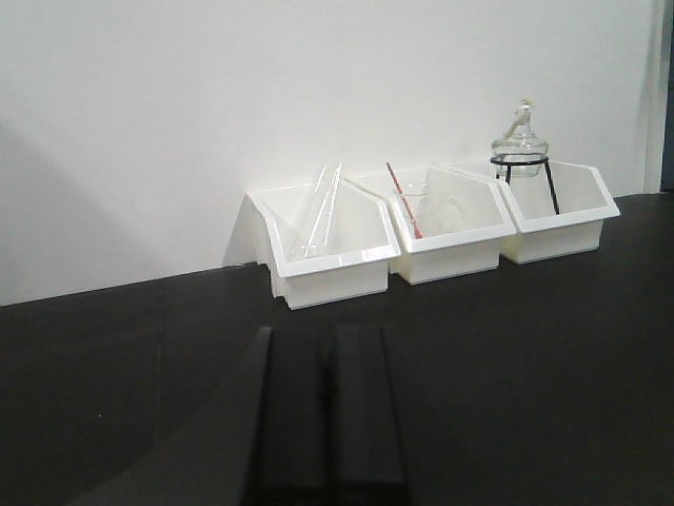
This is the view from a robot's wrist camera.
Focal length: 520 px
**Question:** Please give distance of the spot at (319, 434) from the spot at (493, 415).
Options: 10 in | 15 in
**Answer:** 15 in

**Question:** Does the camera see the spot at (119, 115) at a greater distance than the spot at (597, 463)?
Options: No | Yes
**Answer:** Yes

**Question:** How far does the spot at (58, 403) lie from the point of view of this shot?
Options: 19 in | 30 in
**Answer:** 19 in

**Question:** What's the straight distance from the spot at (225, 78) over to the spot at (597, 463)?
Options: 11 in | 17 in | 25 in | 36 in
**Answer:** 25 in

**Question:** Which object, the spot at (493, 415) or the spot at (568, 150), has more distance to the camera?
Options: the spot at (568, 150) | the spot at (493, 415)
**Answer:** the spot at (568, 150)

